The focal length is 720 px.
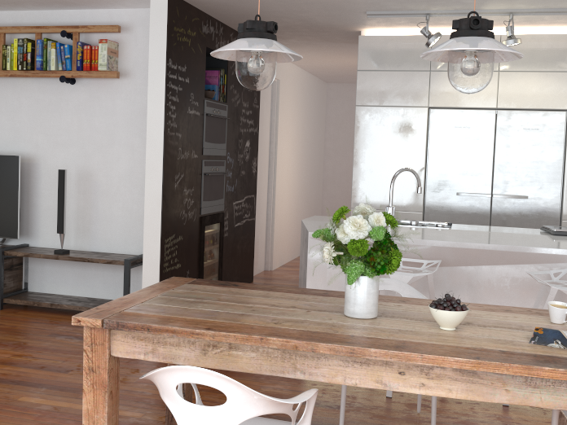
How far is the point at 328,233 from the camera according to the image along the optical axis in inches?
111

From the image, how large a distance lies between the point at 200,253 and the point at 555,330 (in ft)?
12.8

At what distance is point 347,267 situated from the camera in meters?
2.75

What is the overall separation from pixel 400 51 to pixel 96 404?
453 cm

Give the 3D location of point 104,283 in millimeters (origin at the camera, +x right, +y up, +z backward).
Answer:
(-1505, -599, -6057)

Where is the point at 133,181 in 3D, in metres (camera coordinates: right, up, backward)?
(-1.24, 0.26, -5.93)

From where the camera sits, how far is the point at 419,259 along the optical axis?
14.9 ft

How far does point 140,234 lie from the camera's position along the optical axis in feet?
19.5

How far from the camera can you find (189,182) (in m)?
5.79

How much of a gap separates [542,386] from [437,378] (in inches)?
12.5

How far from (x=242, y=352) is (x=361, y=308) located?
523 millimetres

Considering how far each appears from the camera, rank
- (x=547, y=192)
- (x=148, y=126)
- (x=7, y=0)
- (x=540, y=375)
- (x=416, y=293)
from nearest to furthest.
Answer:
(x=540, y=375) < (x=416, y=293) < (x=148, y=126) < (x=7, y=0) < (x=547, y=192)

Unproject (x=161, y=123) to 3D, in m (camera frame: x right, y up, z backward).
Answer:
(-0.89, 0.65, -5.26)

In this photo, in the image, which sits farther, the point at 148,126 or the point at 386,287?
the point at 148,126

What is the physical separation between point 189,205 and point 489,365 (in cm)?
385

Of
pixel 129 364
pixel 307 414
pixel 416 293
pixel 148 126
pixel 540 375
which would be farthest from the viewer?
pixel 148 126

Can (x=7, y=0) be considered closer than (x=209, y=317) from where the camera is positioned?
No

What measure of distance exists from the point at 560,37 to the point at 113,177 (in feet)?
12.7

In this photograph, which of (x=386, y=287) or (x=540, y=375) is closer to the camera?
(x=540, y=375)

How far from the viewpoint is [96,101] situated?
5.97 metres

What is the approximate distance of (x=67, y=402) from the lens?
3824 mm

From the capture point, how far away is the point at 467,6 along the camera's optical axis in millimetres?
5323

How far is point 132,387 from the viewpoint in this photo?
162 inches
